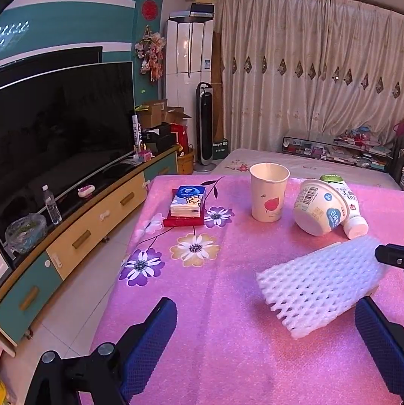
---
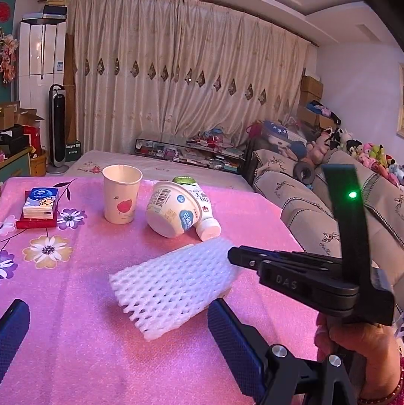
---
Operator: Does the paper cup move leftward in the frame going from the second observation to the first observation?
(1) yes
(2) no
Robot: 2
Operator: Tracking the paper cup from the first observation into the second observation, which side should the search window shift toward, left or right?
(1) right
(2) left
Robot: 2
